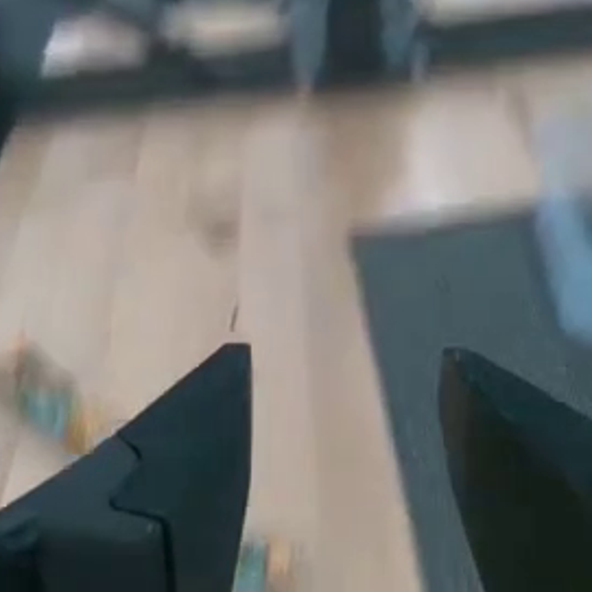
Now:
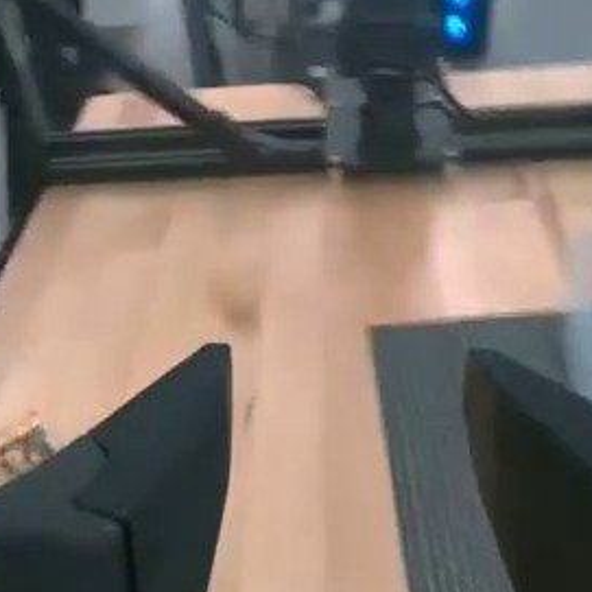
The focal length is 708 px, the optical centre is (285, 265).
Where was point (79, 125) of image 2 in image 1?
[43, 59]
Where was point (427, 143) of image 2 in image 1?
[393, 48]
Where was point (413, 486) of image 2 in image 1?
[398, 374]
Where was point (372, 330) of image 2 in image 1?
[351, 236]
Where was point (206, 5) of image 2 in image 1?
out of view
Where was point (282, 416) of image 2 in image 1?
[267, 321]
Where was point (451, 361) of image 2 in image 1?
[428, 257]
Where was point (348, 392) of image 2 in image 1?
[330, 293]
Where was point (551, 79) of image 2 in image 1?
out of view
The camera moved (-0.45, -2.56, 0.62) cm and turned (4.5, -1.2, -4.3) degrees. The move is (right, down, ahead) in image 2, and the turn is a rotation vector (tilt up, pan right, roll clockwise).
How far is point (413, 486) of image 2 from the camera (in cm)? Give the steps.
Same point in image 1: (398, 374)
Lens distortion: small
Corrected for the turn = (398, 374) rotated by (-4.5, 1.2, 4.3) degrees = (404, 441)
Parallax in y = 441 - 486 = -45 px
Pixels from centre = 441 - 265 = 176 px
Depth = (focal length * move down - pixels from centre * move ahead) / parallax = (708 * (-2.56) - 176 * 0.62) / (-45) = (-1812.48 - 109.12) / (-45) = -1921.6 / (-45) = 42.7 cm
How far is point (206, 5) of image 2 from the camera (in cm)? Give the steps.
Same point in image 1: out of view, so can't triangulate
Depth by eye ≈ 215.7 cm
